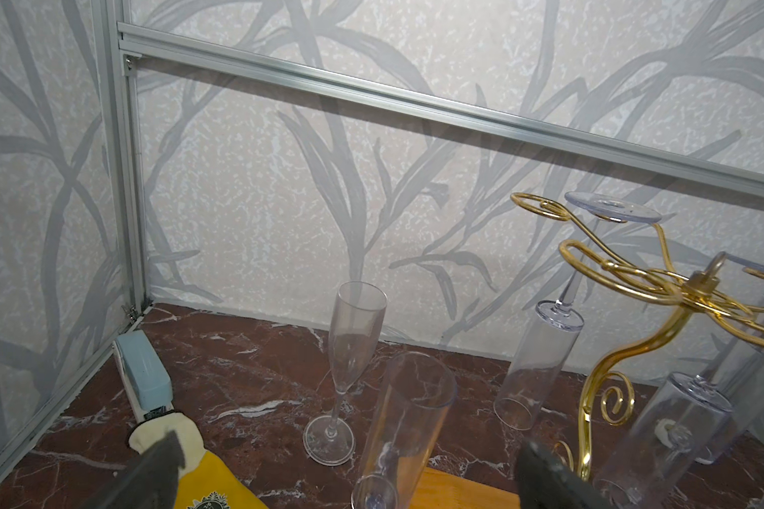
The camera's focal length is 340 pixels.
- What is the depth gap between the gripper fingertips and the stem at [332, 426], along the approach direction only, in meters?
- Roughly 0.255m
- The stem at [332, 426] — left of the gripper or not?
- Yes
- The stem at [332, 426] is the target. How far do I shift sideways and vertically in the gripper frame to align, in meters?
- Left by 0.018m and down by 0.299m
